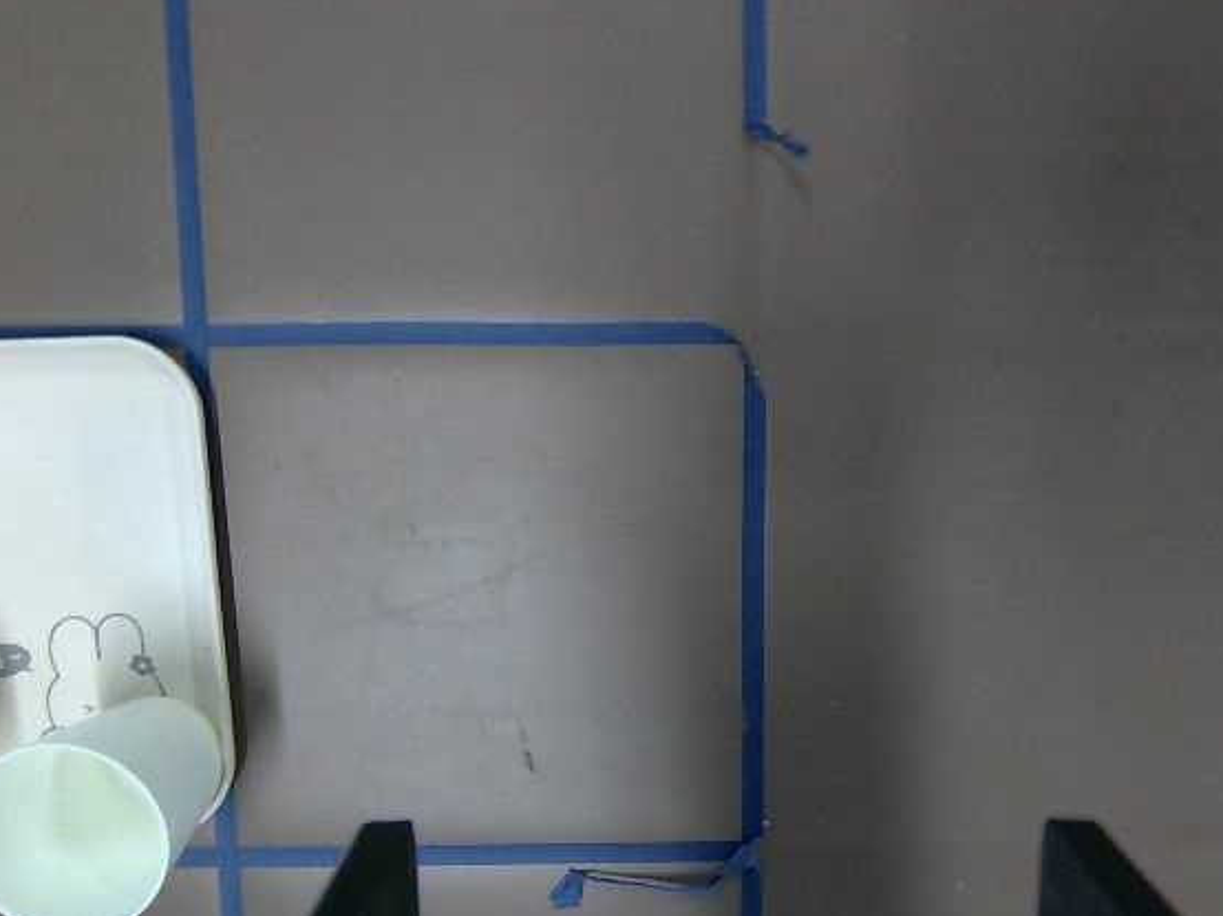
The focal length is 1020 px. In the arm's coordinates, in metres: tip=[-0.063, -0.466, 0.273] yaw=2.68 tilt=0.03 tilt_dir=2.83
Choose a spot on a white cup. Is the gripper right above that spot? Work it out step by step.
White cup: pixel (76, 824)
Spot straight below the gripper: (670, 531)
Error right in the picture ≈ -0.270 m
Error up in the picture ≈ -0.126 m
Picture right, in the arm's axes = (cos(yaw), sin(yaw)) = (cos(2.68), sin(2.68)) = (-0.895, 0.445)
Picture up, in the arm's axes = (-sin(yaw), cos(yaw)) = (-0.445, -0.895)
Move = error right × picture right + error up × picture up = -0.270 × (-0.895, 0.445) + (-0.126) × (-0.445, -0.895) = (0.298, -0.007) m
New position = tip + move = (-0.063, -0.466) + (0.298, -0.007) = (0.235, -0.473) m
Distance to move = √(0.298² + (-0.007)²) = 0.298 m
Lined up (within 0.02 m)? 0.298 ≥ 0.02, so no
